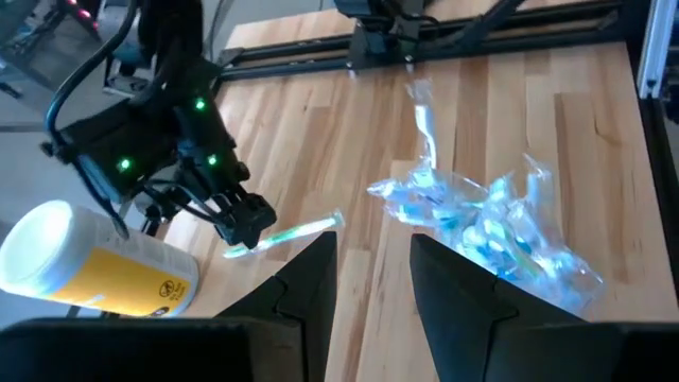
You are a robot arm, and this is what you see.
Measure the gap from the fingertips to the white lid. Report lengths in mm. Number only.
434
